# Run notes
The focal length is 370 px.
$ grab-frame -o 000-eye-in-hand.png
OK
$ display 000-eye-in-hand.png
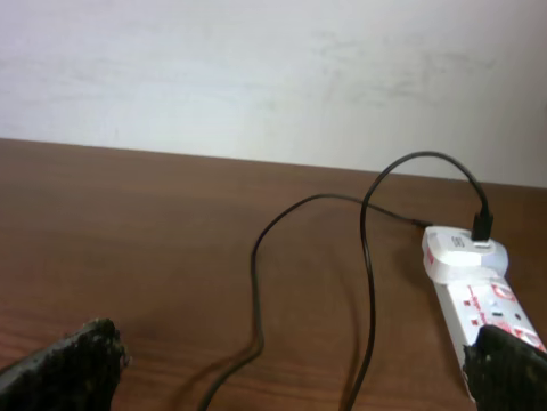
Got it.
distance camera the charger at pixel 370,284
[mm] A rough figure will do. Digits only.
370

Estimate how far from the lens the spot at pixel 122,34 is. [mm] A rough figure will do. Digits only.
572

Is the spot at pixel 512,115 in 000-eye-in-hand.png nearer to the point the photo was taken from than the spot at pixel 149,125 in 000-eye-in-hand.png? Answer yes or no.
yes

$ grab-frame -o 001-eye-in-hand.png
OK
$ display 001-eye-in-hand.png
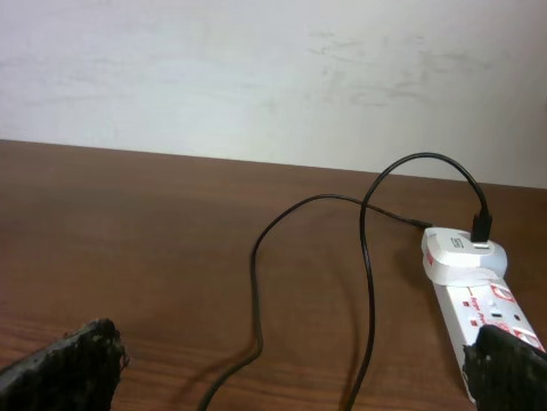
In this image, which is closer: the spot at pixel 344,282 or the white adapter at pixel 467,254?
white adapter at pixel 467,254

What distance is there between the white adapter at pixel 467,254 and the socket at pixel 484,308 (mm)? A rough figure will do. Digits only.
49

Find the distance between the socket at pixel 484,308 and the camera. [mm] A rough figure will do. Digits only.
303

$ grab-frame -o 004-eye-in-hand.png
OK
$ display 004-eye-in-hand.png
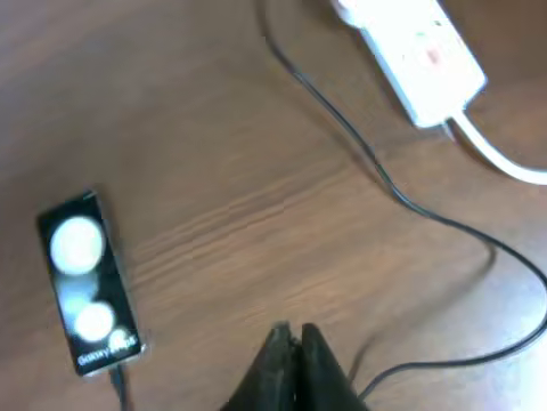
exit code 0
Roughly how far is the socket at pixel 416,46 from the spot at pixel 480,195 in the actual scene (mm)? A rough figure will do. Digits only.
138

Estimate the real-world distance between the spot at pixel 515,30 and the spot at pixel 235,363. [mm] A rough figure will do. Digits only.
390

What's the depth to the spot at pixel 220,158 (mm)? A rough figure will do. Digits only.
360

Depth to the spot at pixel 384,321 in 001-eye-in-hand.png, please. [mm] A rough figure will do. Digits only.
330

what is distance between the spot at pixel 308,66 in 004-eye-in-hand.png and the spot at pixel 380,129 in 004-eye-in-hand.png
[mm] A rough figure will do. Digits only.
94

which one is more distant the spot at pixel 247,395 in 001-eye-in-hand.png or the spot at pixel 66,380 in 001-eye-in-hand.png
spot at pixel 247,395 in 001-eye-in-hand.png

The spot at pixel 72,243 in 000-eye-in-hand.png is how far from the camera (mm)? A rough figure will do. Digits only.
423

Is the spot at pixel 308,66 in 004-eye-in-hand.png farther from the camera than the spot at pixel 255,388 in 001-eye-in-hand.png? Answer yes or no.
yes

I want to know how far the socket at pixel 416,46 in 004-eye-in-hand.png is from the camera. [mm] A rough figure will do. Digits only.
306

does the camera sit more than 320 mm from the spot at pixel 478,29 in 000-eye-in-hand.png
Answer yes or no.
yes

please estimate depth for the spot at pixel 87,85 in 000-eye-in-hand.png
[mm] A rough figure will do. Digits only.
617

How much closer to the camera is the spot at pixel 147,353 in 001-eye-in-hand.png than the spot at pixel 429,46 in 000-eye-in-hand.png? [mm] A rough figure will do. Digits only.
222

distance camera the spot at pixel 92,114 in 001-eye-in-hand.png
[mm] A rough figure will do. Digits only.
639

